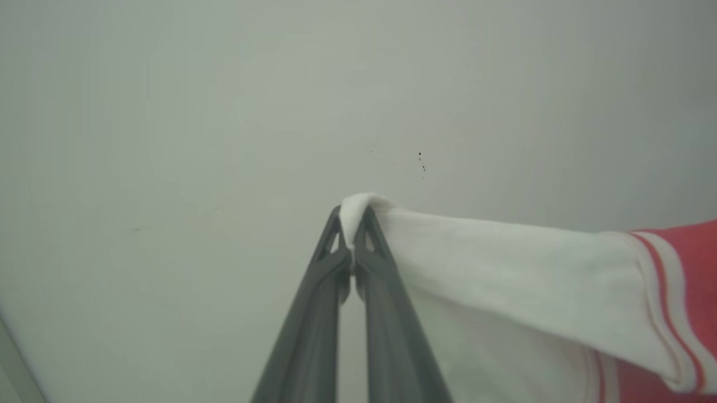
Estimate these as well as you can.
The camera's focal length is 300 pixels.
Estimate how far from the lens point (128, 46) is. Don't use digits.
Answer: Forty-six centimetres.
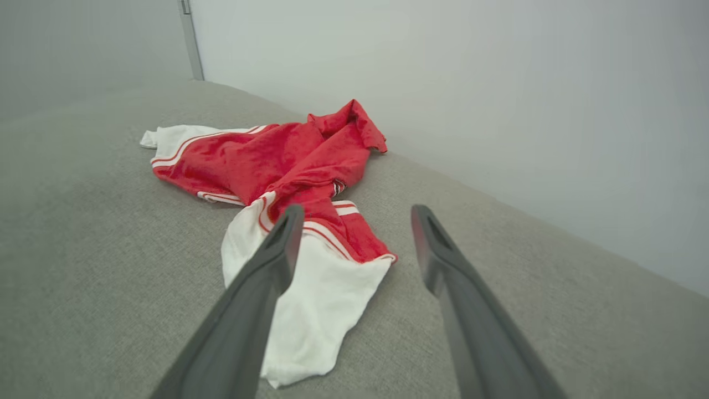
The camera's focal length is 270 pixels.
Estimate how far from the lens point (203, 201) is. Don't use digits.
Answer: Twenty-eight centimetres.
